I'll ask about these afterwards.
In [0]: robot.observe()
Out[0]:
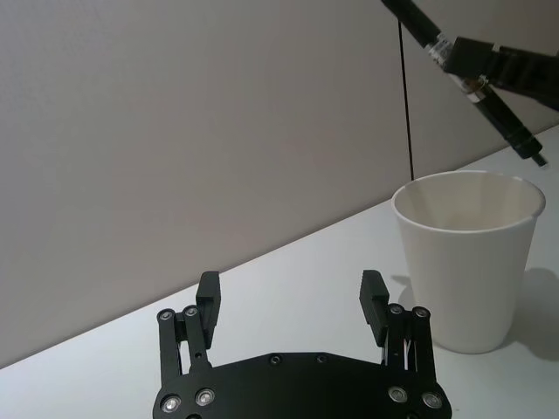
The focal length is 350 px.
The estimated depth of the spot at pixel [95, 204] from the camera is 13.5in.
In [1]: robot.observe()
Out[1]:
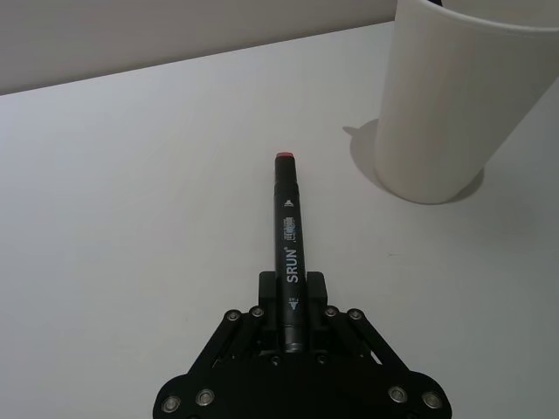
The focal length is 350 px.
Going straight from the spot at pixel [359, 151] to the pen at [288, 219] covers 3.8in.
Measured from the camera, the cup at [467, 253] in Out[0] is 7.7in away.
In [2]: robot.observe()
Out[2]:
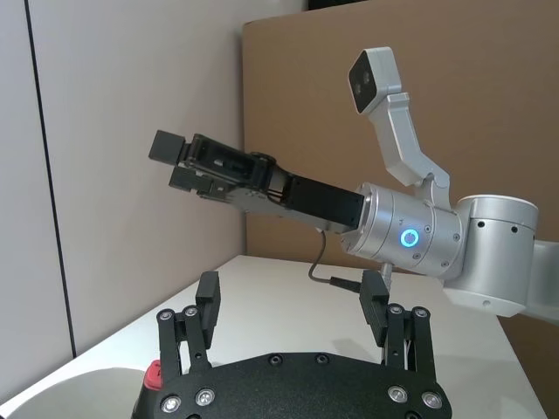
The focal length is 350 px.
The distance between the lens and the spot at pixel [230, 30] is 28.1in.
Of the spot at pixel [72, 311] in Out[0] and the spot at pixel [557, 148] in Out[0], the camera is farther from the spot at pixel [557, 148] in Out[0].
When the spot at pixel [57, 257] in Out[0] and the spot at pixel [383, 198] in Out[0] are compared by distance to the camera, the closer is the spot at pixel [57, 257] in Out[0].
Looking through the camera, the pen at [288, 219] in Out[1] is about 7.2in away.
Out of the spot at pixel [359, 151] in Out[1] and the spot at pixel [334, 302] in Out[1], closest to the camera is the spot at pixel [334, 302] in Out[1].
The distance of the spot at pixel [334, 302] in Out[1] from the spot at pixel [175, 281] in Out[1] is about 3.3in.
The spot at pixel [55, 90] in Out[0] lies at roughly 11.8in from the camera.
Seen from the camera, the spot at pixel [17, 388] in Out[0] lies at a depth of 12.9in.
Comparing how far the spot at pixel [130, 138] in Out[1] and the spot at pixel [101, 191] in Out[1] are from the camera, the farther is the spot at pixel [130, 138] in Out[1].
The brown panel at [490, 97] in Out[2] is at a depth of 22.7in.
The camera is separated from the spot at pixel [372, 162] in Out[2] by 26.7in.
